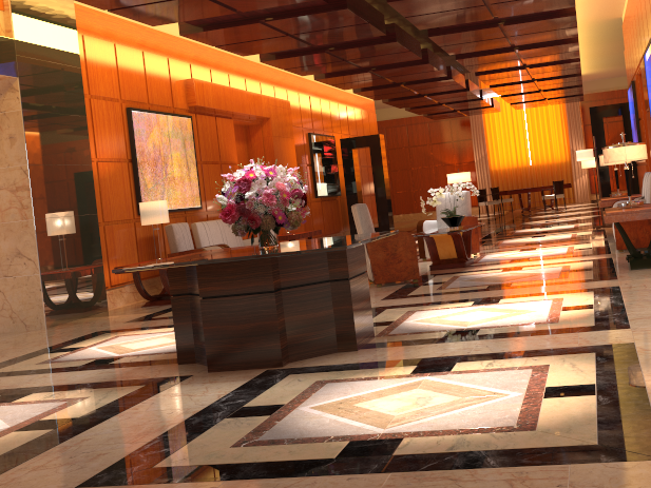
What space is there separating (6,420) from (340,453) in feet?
8.15

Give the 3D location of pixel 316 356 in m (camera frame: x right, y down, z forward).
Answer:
(-0.06, 0.75, 6.34)

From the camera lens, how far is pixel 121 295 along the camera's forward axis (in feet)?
40.1

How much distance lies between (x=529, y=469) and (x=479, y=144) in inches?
1187

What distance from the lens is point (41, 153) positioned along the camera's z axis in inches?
416

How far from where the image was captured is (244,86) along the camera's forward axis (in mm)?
17026

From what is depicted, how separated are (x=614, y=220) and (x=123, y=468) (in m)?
6.29

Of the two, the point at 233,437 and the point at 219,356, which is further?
the point at 219,356

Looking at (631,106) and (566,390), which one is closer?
(566,390)

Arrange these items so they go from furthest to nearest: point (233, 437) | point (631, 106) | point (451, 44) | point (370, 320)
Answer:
point (631, 106) → point (451, 44) → point (370, 320) → point (233, 437)

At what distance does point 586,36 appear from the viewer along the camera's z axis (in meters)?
21.2

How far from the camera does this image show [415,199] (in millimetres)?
33805

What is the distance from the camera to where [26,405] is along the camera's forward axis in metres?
5.90

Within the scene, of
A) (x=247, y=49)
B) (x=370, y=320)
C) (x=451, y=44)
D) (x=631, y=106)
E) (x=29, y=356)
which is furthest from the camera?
(x=631, y=106)

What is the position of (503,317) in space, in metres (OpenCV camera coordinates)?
(1.36, 0.56, 7.08)

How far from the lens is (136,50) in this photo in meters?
13.1

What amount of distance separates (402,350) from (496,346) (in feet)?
2.10

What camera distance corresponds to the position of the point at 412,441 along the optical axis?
3922mm

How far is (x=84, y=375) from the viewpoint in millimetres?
6783

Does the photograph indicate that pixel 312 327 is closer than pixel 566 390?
No

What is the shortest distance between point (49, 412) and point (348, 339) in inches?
77.0

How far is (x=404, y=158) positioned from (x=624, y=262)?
23970 mm

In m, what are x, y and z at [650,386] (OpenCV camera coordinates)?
(1.52, 0.67, 4.33)
